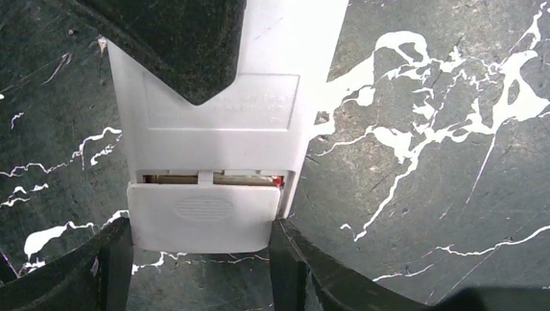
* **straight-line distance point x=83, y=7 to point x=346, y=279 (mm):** 74
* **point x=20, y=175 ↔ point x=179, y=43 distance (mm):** 142
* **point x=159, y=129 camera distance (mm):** 113
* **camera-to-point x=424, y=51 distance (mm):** 179
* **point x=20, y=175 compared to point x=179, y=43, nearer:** point x=179, y=43
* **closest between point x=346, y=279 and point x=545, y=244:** point x=346, y=279
